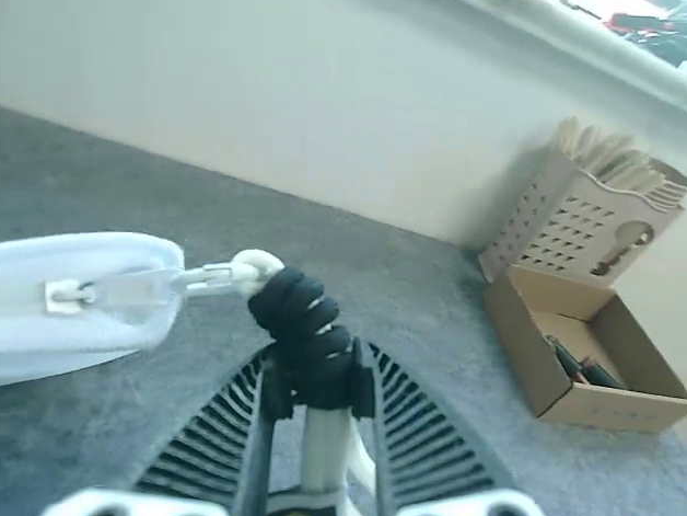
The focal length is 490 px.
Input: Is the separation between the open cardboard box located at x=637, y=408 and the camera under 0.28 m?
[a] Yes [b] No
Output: [b]
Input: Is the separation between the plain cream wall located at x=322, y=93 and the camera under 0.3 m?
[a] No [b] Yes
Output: [a]
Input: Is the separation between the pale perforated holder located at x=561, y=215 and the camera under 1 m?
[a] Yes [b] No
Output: [a]
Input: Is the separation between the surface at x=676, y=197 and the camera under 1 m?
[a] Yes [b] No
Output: [a]
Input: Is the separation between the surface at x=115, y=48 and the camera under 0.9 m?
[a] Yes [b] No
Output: [a]
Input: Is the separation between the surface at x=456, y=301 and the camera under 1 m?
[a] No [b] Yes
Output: [b]
